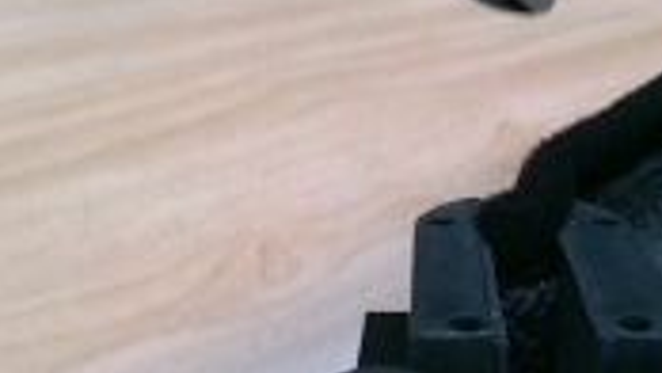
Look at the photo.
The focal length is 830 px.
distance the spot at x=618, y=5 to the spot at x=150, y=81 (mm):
216
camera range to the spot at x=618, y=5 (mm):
365
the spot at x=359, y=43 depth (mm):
302
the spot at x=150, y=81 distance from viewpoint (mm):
265
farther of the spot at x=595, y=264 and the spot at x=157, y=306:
spot at x=157, y=306
